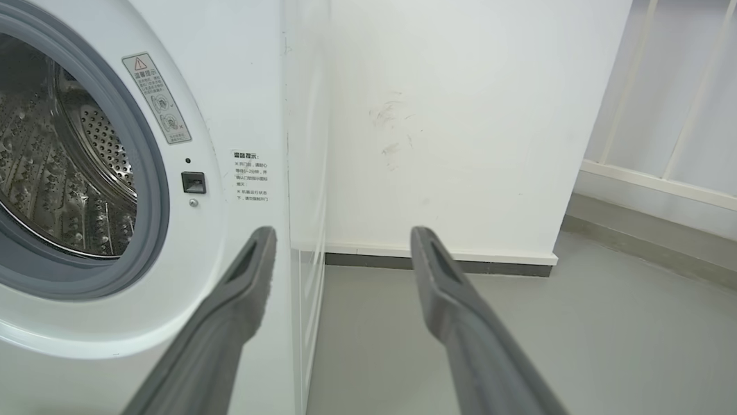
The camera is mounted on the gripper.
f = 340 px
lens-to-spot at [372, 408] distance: 64.6 centimetres
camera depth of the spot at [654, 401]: 70.0 centimetres
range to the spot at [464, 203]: 100.2 centimetres
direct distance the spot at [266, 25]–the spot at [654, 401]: 95.6 centimetres
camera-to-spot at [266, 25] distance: 26.5 centimetres
